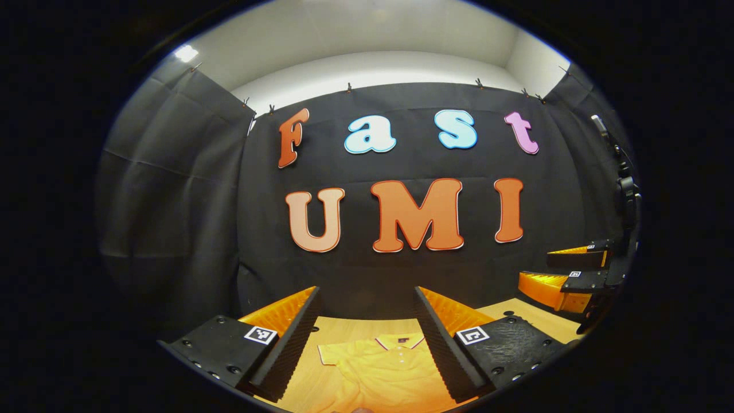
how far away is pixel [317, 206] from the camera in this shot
About 80.8 centimetres.
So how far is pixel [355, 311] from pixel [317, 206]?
approx 59.5 centimetres
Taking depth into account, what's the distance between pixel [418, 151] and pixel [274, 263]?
Around 92.6 centimetres.
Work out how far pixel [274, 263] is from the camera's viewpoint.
That's 81.4 centimetres.
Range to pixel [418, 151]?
Pixel [418, 151] sits about 76.7 centimetres away.
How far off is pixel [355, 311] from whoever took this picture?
Somewhere near 75.3 centimetres.
